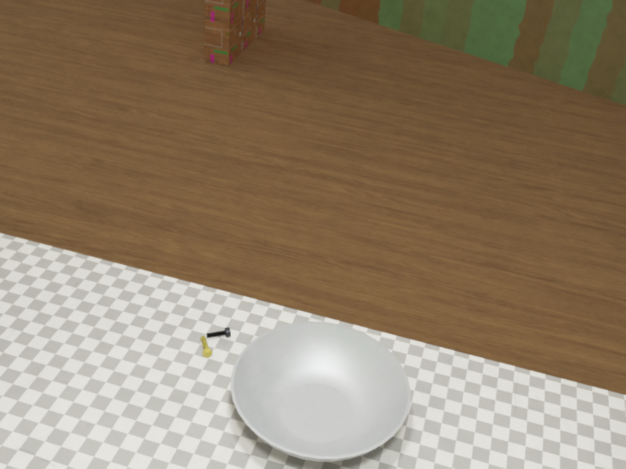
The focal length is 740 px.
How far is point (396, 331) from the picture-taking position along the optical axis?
75.69 inches

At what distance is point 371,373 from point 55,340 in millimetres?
350

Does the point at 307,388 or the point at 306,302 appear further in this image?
the point at 306,302

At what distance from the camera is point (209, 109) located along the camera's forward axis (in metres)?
2.826

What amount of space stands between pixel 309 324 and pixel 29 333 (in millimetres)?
313

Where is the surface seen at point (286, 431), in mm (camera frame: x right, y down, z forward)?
(-26, 198, 740)

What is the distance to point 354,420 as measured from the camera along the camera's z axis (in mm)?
759

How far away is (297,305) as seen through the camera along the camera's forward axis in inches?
77.54

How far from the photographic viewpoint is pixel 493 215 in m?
2.404

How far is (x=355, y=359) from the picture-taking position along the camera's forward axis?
803 mm

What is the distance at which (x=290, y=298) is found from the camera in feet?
6.520

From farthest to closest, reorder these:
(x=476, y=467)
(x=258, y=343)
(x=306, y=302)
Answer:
(x=306, y=302) → (x=258, y=343) → (x=476, y=467)

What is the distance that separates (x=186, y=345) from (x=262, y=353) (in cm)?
9.9

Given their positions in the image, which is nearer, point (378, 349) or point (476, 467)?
point (476, 467)

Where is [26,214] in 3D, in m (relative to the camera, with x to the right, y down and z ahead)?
(-0.845, -0.059, 2.187)

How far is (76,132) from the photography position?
259.7 cm

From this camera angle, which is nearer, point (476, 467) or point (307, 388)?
point (476, 467)

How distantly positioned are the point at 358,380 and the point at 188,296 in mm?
239

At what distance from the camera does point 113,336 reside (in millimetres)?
831

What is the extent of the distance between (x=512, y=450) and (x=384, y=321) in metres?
1.196

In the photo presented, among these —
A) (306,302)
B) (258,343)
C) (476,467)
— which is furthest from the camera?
(306,302)

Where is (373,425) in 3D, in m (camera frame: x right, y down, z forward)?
(0.061, 0.193, 0.746)

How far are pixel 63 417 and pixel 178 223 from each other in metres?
1.507
